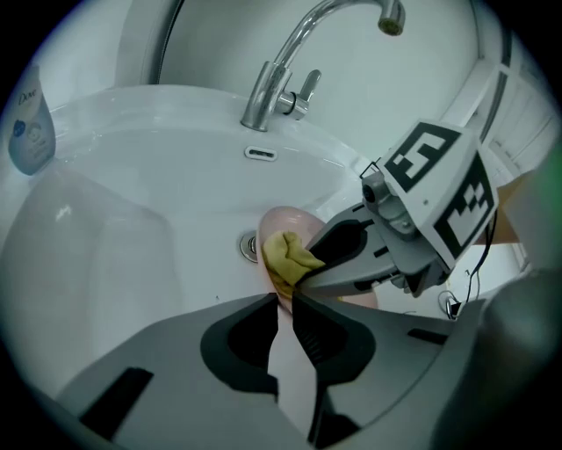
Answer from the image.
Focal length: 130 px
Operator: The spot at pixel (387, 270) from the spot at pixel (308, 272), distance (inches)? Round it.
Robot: 3
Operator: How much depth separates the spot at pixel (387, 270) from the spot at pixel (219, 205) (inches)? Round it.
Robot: 5
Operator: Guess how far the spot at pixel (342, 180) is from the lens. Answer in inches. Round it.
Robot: 13
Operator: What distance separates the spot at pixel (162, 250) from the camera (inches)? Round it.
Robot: 6
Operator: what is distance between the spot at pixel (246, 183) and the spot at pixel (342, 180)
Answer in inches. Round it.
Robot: 10
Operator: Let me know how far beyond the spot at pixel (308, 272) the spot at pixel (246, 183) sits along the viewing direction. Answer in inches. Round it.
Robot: 3
